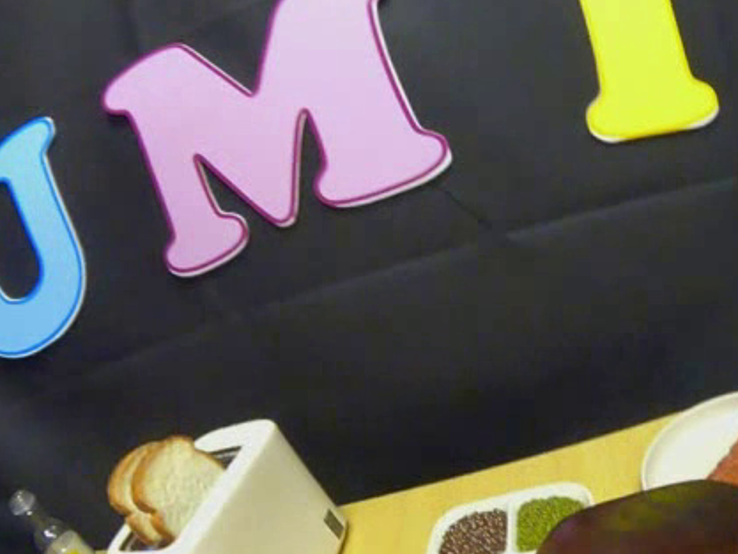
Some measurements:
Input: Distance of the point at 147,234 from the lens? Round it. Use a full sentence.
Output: The point at 147,234 has a depth from the camera of 0.65 metres.
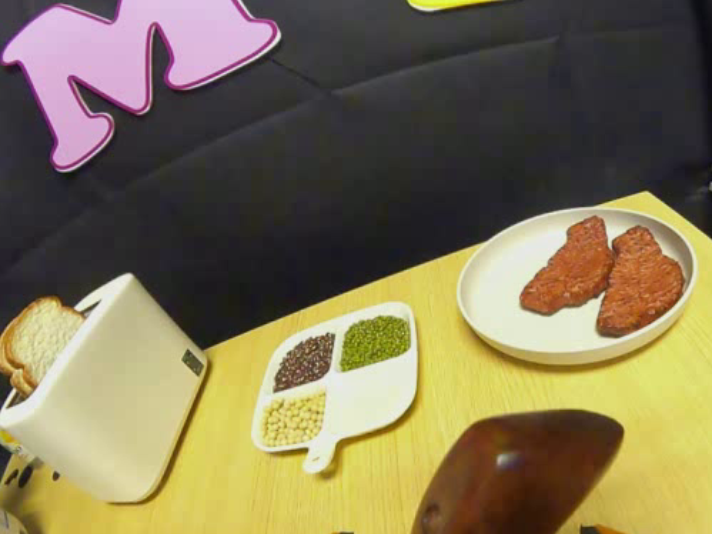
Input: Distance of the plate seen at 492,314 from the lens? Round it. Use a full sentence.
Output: The plate seen at 492,314 has a depth from the camera of 0.34 metres.
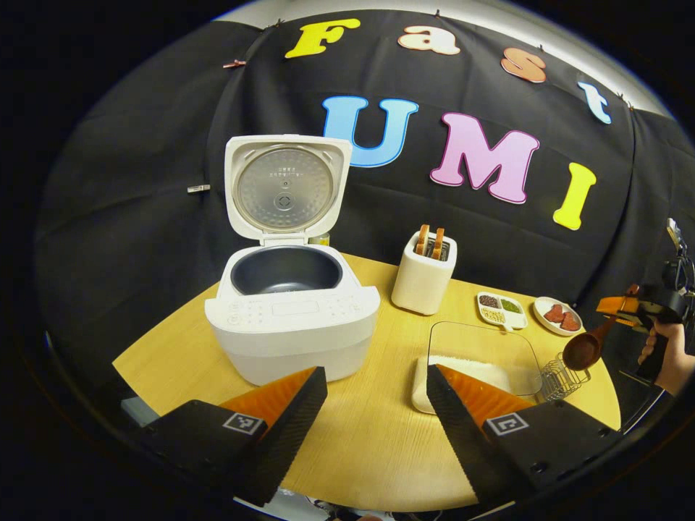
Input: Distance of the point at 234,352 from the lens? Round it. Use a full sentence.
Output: The point at 234,352 has a depth from the camera of 0.24 metres.
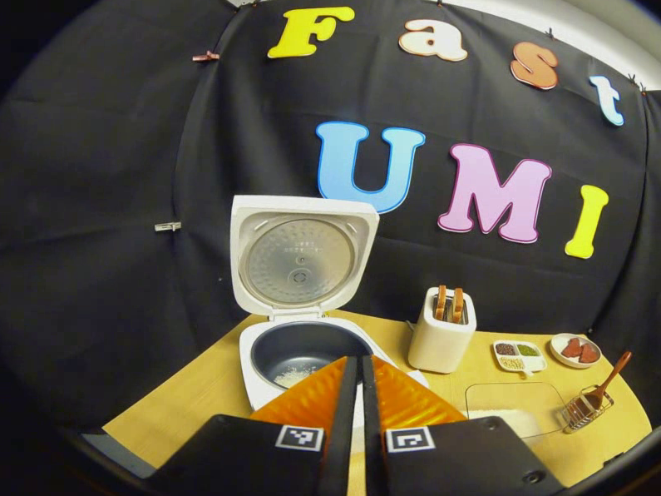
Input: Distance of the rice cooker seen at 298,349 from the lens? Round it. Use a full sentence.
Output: The rice cooker seen at 298,349 has a depth from the camera of 0.49 metres.
